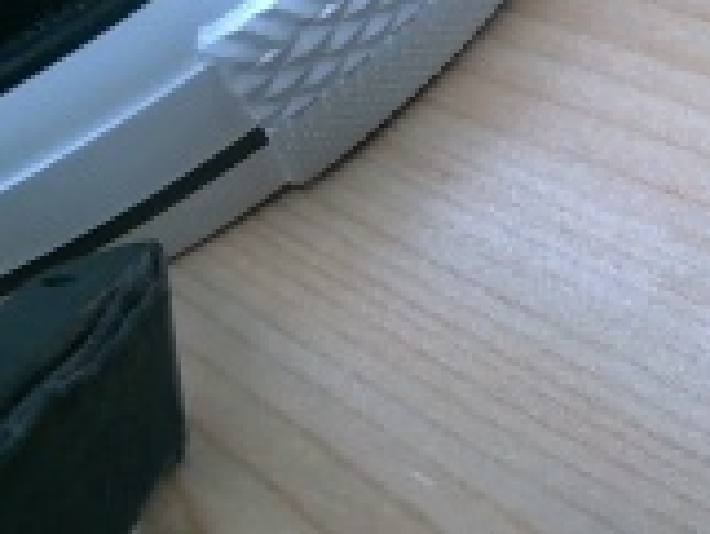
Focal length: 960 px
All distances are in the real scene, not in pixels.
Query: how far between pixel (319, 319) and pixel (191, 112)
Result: about 0.028m
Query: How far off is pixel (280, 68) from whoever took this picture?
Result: about 0.098m
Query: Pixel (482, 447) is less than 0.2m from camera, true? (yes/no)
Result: yes
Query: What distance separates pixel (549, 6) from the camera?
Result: about 0.124m
